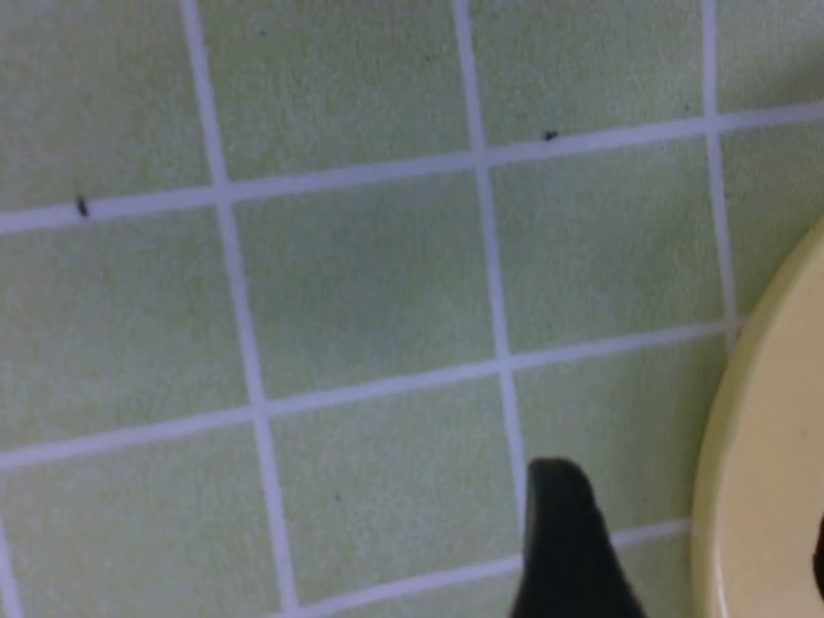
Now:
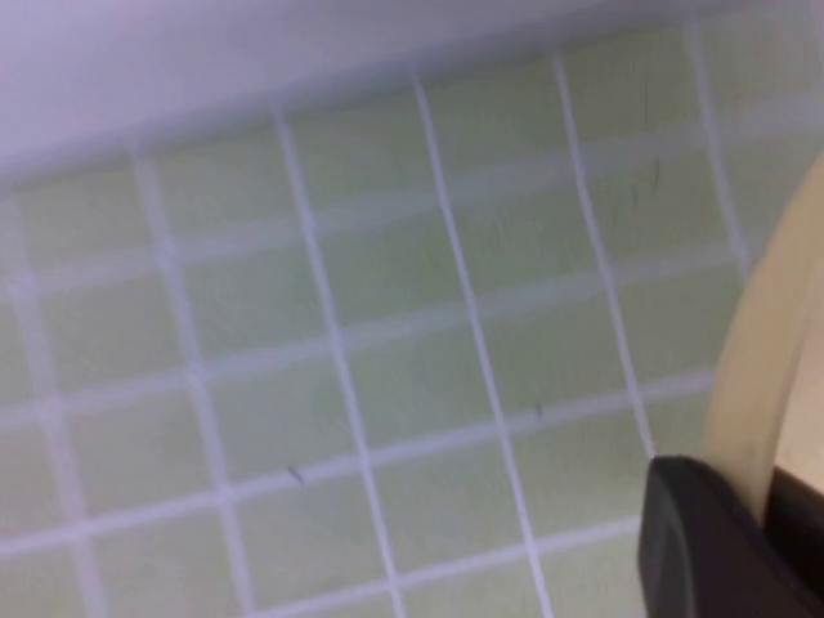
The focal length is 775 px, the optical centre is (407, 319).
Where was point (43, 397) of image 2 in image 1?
out of view
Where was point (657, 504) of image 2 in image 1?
on the gripper
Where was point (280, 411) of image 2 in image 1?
[37, 22]
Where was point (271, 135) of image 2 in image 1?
out of view
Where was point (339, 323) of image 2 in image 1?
out of view
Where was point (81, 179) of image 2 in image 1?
out of view
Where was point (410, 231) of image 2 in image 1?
out of view
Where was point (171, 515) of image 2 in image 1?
out of view
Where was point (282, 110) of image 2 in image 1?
out of view
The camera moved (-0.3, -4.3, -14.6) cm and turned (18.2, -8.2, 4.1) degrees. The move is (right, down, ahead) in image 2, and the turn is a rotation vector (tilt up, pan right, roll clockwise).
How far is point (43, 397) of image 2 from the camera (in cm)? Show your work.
Match in image 1: out of view, so can't triangulate
Estimated depth ~ 34.5 cm
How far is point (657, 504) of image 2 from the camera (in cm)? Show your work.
Match in image 1: it moves with the camera, so can't triangulate
Estimated depth ~ 10.7 cm
